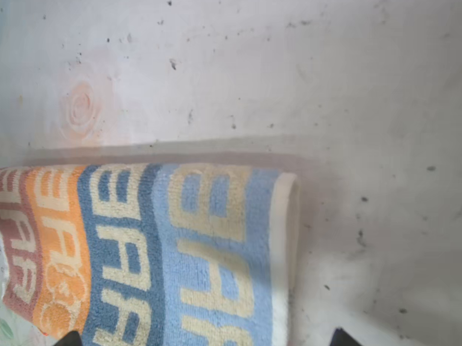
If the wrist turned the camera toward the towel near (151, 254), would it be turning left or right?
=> left
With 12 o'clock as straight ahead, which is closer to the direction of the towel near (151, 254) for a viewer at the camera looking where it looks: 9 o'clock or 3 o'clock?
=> 9 o'clock
